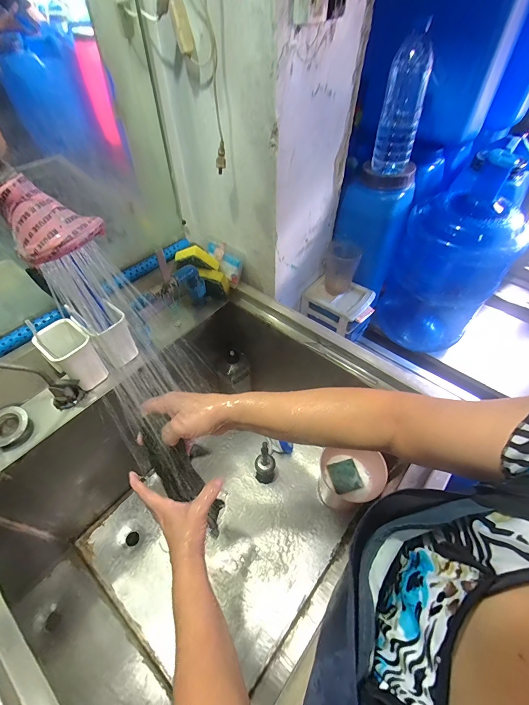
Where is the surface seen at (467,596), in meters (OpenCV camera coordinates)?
(0.126, 0.151, 0.197)

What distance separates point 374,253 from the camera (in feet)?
2.869

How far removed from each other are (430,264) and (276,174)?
18.22 inches

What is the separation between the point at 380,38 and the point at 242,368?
0.781 m

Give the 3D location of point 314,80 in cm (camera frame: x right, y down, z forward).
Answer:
(8.1, -44.1, 51.7)

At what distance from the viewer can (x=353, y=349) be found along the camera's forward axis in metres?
0.652

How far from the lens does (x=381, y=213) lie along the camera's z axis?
0.804m

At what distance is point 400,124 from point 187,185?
0.498 meters

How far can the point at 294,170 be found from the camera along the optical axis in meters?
0.610

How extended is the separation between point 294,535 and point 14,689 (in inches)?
23.28

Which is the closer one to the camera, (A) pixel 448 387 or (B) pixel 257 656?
(B) pixel 257 656

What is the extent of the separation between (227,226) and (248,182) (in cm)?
13.8

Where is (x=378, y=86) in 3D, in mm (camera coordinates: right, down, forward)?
(256, -596, 712)

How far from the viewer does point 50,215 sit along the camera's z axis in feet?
0.789

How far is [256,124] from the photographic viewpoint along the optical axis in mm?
520

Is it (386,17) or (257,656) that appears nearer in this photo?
(386,17)

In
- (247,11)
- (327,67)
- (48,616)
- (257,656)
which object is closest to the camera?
(247,11)

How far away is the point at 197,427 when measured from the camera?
15.21 inches

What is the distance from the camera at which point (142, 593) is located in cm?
75.0

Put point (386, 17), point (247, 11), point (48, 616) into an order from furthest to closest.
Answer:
point (48, 616) > point (386, 17) > point (247, 11)

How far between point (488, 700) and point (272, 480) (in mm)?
785

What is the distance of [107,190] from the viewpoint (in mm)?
601

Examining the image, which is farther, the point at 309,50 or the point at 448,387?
the point at 448,387
